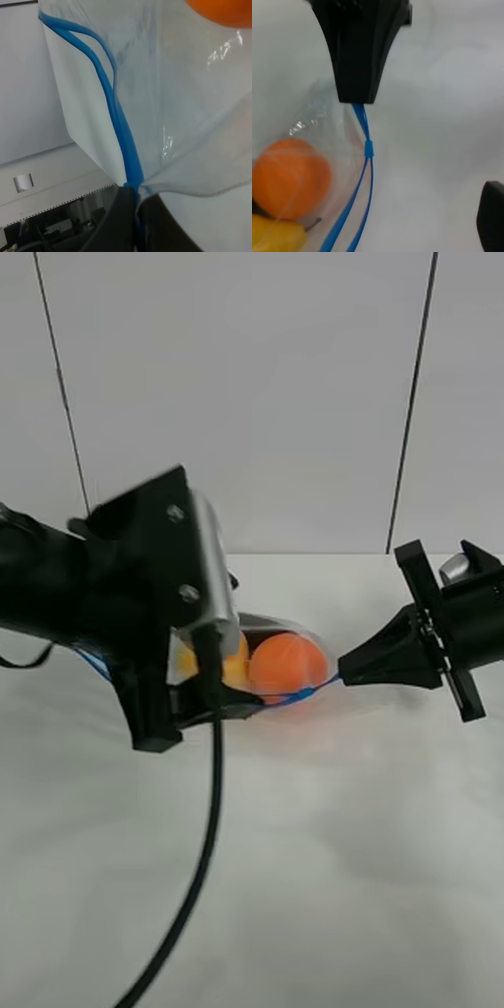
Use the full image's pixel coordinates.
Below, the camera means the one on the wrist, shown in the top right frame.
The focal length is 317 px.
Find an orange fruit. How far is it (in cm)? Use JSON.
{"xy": [290, 179], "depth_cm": 30.5}
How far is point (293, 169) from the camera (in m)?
0.311
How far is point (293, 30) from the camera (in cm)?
48.3
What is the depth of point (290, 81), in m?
0.442
